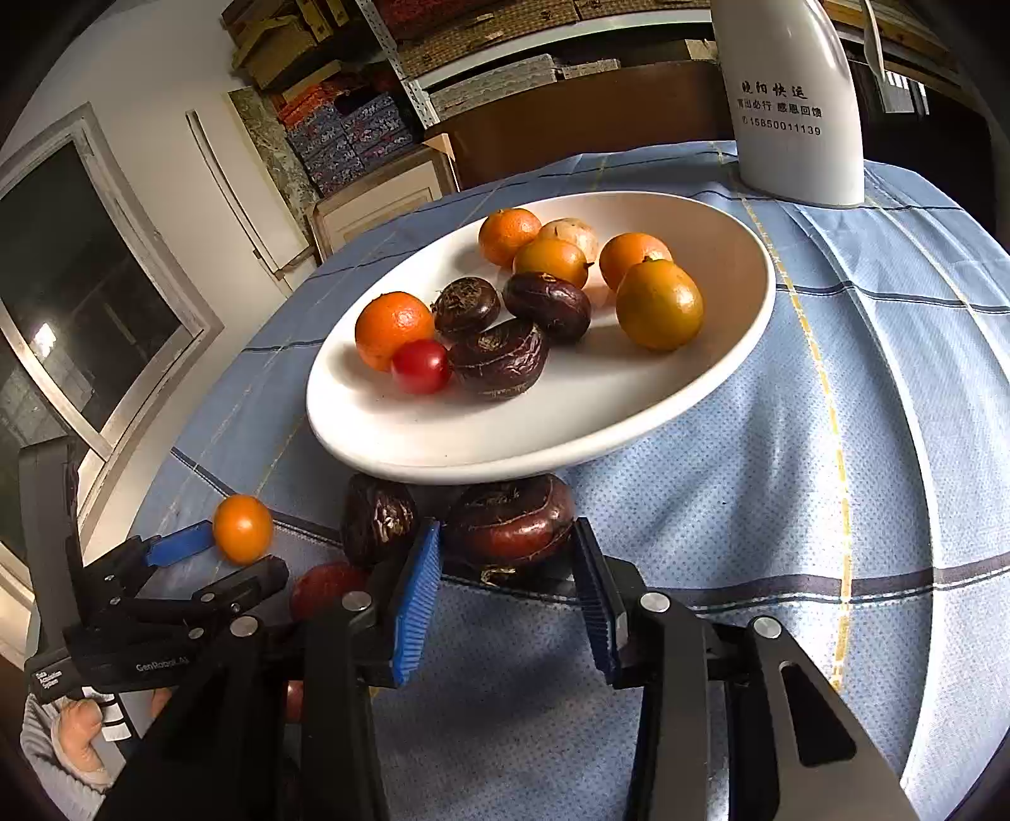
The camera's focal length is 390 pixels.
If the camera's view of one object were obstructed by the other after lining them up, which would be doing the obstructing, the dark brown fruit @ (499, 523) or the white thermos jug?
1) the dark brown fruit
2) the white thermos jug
1) the dark brown fruit
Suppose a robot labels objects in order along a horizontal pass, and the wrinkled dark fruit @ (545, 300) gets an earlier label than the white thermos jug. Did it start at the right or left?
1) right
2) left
2) left
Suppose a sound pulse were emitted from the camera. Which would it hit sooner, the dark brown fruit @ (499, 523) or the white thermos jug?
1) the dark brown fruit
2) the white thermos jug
1) the dark brown fruit
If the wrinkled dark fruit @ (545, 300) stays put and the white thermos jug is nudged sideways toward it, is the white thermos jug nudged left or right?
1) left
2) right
1) left
